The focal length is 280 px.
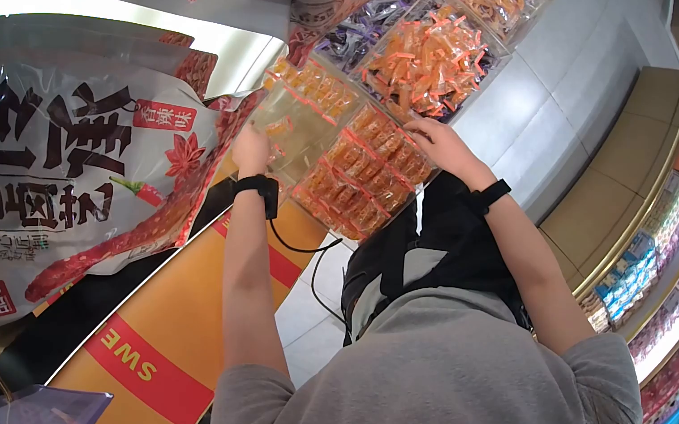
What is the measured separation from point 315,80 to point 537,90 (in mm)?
1101

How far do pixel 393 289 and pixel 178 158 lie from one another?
304 millimetres

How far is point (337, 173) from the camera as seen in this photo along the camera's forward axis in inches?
22.37

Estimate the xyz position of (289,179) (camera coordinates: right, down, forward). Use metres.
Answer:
(-0.124, -0.081, 0.669)

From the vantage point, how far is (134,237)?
0.182 meters

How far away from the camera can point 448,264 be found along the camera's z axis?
0.358 m

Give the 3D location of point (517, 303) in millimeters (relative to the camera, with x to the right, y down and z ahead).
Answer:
(252, 133, 314)

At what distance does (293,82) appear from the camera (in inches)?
18.53

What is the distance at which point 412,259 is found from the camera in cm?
39.6

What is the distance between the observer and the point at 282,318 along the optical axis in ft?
6.001

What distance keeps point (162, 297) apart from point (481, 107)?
4.077 ft

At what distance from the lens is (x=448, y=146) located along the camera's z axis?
36.0 cm

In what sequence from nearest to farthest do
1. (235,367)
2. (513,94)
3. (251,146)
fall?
1. (235,367)
2. (251,146)
3. (513,94)

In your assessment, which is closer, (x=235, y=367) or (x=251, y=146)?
(x=235, y=367)

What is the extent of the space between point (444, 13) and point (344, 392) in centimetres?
59.2

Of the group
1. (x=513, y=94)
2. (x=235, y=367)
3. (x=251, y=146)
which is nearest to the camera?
(x=235, y=367)

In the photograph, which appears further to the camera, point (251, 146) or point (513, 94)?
point (513, 94)

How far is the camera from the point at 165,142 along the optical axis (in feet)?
0.528

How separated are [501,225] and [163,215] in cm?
38.3

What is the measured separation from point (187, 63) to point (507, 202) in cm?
40.6

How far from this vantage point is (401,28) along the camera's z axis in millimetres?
402

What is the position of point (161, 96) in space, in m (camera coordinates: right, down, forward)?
(-0.120, -0.076, 0.145)

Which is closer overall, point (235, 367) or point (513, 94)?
point (235, 367)
